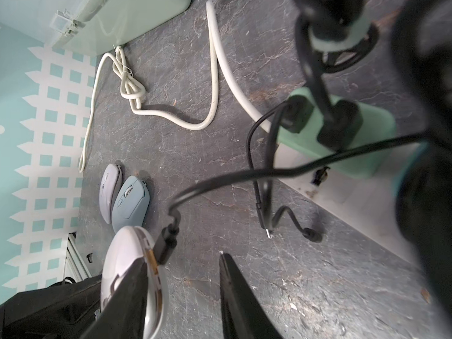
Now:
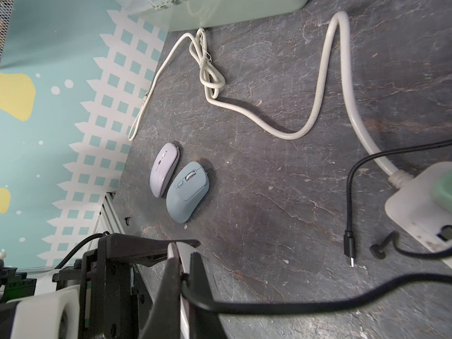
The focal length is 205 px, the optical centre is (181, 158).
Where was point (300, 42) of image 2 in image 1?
[194, 38]
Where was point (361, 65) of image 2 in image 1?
[240, 44]
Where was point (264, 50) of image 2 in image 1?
[170, 52]
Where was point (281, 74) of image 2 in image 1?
[185, 71]
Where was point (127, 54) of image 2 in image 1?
[60, 87]
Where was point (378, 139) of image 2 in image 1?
[264, 108]
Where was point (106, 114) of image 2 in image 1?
[50, 151]
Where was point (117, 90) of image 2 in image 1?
[58, 124]
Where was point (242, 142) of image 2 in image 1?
[168, 144]
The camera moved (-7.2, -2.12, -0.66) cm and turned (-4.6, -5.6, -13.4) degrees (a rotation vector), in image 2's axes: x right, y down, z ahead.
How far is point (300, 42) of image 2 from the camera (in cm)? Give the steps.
Match in image 1: (194, 38)
Lens distortion: small, but non-square pixels can throw off triangulation
Estimated depth ≈ 25.8 cm
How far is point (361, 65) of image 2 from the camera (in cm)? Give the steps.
Match in image 1: (240, 44)
Lens distortion: small, but non-square pixels can throw off triangulation
Estimated depth ≈ 20.4 cm
